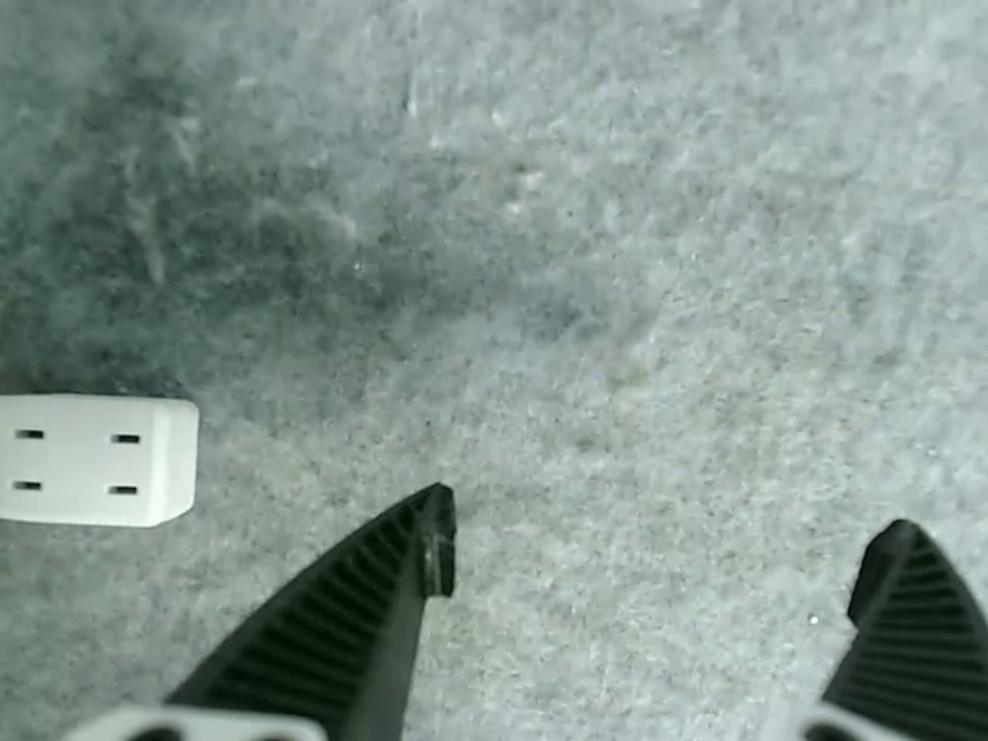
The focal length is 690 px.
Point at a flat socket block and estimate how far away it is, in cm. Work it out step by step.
Position in the image: (94, 459)
Edge pixels: (95, 526), (100, 396)
Span in pixels = sqrt((100 - 95)^2 + (526 - 396)^2) = 130 px
Actual span ≈ 2.9 cm
Depth = focal length * actual span / span in pixels = 690 * 2.9 / 130 = 15.4 cm
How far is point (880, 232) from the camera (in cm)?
17.7
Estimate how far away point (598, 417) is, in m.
0.179
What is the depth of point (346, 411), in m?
0.177
